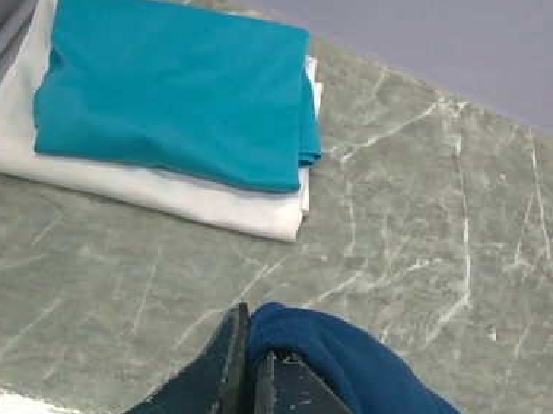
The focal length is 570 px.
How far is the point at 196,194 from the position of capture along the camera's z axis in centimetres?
49.4

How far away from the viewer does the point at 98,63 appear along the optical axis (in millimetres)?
494

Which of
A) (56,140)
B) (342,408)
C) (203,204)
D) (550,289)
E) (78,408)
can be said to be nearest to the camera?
(342,408)

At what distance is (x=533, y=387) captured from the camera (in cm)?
50.7

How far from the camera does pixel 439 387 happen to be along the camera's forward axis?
0.48 metres

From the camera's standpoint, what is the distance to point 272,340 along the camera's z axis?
0.388ft

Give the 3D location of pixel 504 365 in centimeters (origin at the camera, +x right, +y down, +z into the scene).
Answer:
(21.0, 14.6, 51.1)

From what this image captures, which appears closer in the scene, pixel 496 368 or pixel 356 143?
pixel 496 368

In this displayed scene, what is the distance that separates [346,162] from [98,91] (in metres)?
0.24

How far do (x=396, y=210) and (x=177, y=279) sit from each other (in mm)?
231

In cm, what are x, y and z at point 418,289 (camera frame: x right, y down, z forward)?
(13.3, 7.7, 52.9)

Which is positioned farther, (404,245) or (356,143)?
(356,143)

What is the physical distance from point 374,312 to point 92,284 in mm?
241

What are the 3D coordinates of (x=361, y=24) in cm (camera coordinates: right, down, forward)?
(9.4, -20.1, 64.7)

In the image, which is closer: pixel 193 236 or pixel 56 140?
pixel 56 140

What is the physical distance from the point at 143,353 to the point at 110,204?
0.437 feet

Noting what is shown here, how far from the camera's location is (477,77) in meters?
0.66

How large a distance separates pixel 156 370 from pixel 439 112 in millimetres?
429

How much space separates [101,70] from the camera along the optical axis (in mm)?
491

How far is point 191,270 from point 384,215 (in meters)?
0.20

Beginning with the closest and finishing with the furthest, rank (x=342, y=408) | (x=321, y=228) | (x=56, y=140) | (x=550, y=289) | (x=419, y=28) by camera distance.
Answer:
(x=342, y=408)
(x=56, y=140)
(x=321, y=228)
(x=550, y=289)
(x=419, y=28)

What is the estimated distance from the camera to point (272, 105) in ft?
1.76

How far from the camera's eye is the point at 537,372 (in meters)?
0.52
